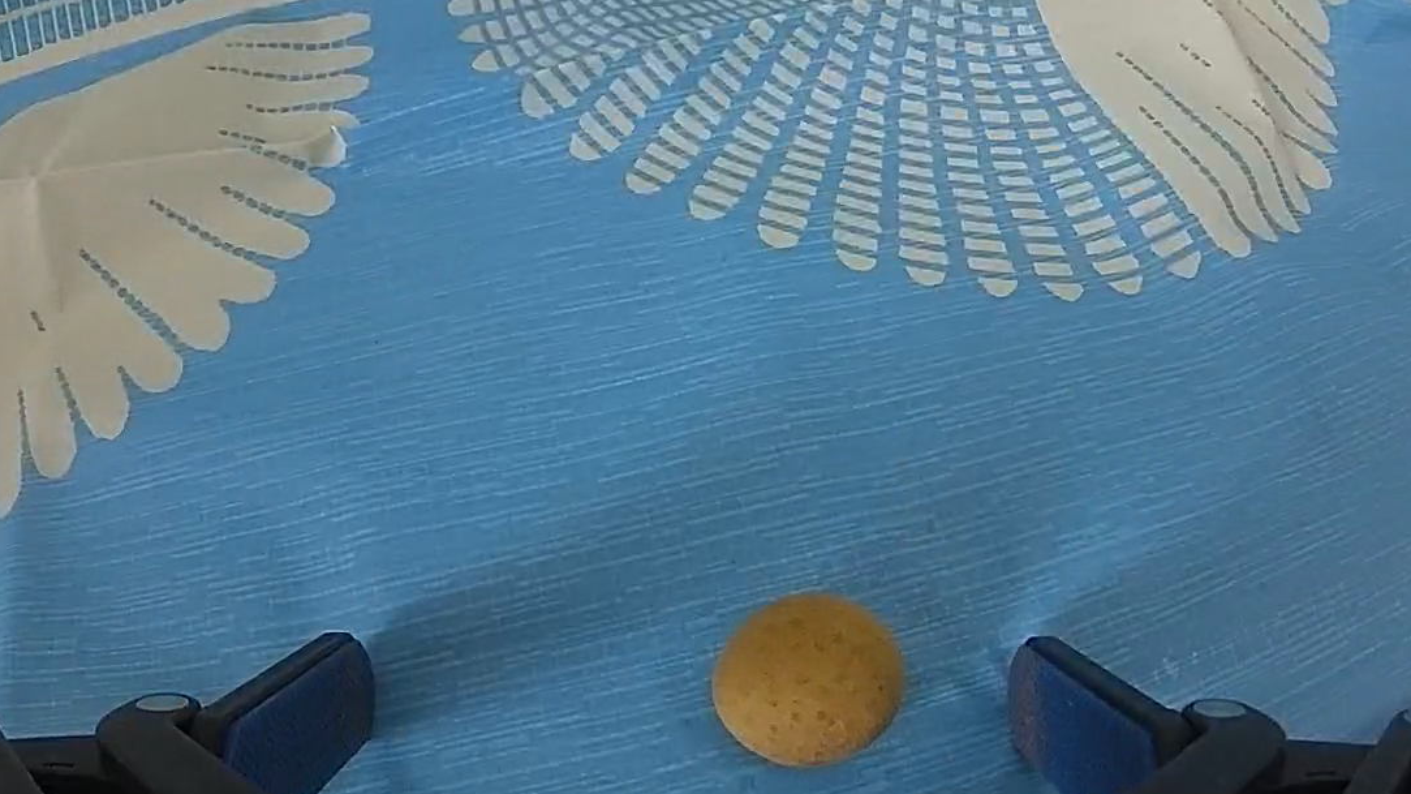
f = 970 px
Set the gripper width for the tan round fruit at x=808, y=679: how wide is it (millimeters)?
Around 26 mm, I'd say.
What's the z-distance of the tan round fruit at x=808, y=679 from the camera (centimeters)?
It's roughly 12.8 cm from the lens.
